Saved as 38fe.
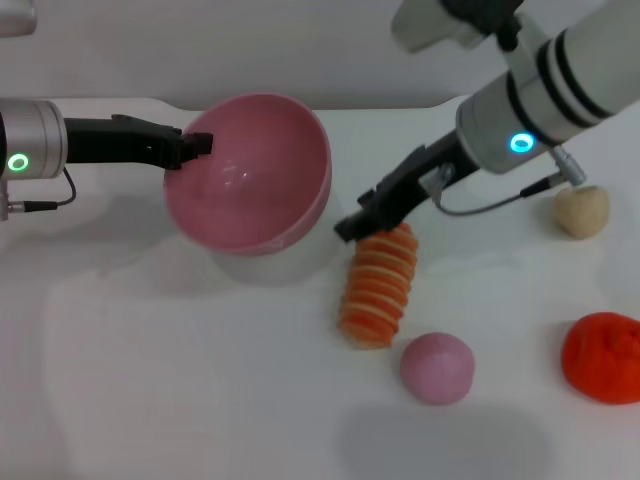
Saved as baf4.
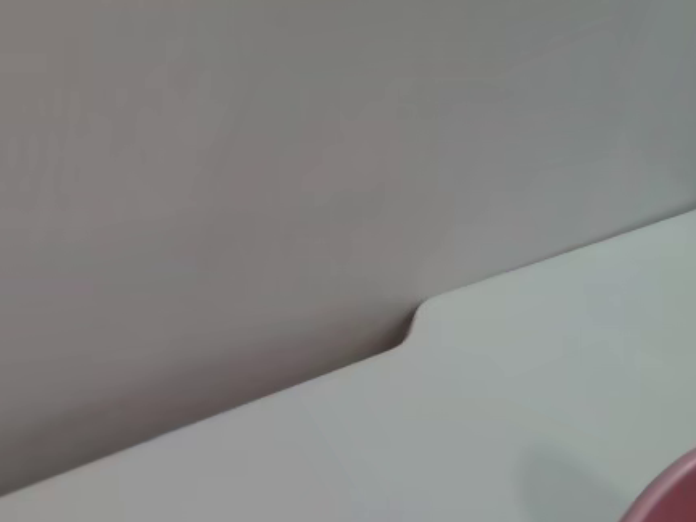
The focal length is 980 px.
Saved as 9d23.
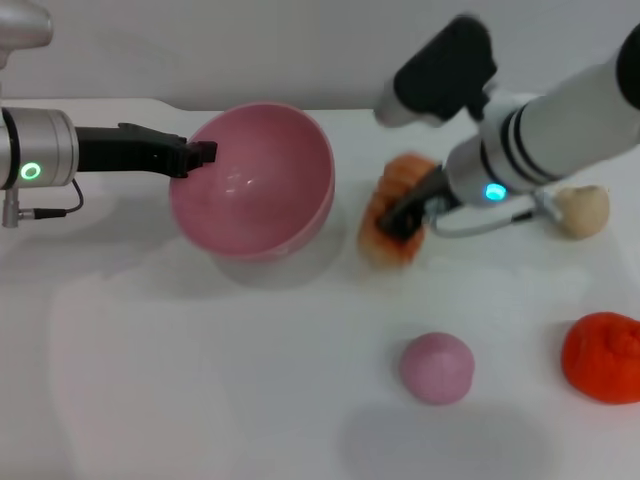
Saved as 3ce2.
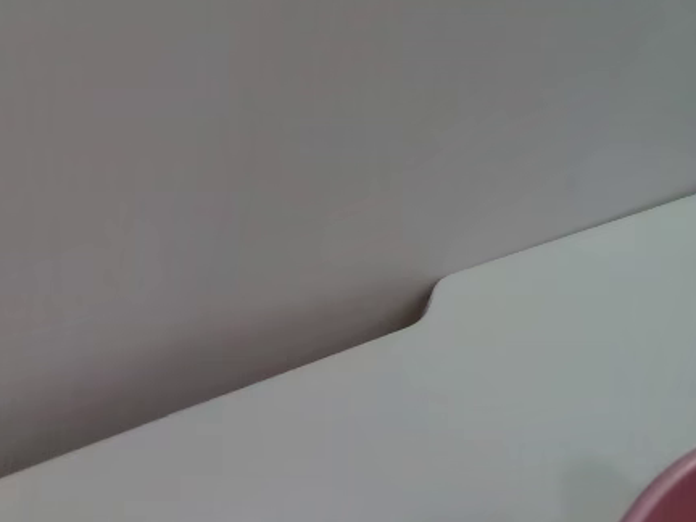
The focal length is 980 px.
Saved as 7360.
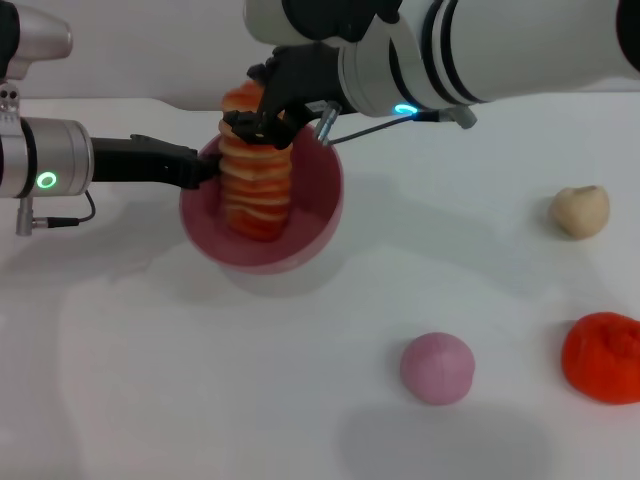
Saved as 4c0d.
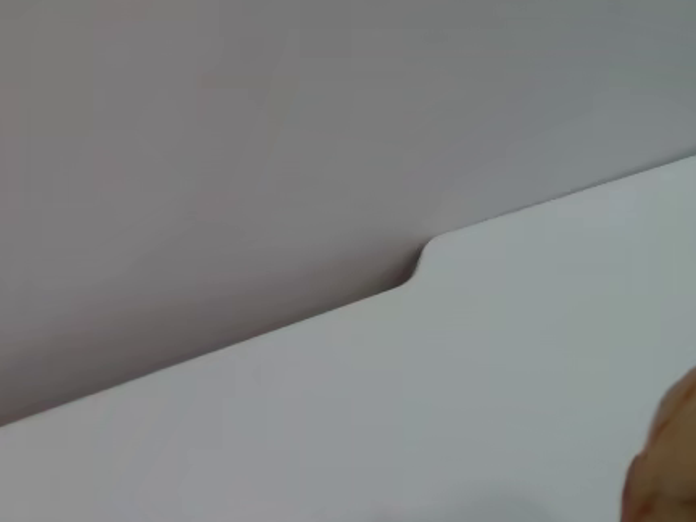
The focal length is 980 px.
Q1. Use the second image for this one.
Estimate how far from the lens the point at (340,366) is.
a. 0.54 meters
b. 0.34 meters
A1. a

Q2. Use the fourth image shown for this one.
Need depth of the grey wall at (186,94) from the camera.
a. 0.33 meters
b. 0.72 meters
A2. a

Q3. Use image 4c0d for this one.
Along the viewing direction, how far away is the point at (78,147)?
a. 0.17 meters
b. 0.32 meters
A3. b

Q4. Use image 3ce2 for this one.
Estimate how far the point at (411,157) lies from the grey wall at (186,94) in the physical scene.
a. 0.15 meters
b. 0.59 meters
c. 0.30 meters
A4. a

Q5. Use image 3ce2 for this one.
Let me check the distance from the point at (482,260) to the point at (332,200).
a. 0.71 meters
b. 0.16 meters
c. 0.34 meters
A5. b

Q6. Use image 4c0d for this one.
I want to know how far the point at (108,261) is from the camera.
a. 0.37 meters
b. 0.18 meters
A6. a

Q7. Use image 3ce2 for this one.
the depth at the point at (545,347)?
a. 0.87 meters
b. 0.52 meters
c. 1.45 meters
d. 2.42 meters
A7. b

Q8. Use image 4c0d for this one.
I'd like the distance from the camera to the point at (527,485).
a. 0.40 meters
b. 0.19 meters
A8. a

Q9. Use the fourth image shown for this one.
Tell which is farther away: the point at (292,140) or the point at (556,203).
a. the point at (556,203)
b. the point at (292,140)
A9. a

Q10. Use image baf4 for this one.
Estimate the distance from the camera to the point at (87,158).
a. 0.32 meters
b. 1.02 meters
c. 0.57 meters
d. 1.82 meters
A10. a

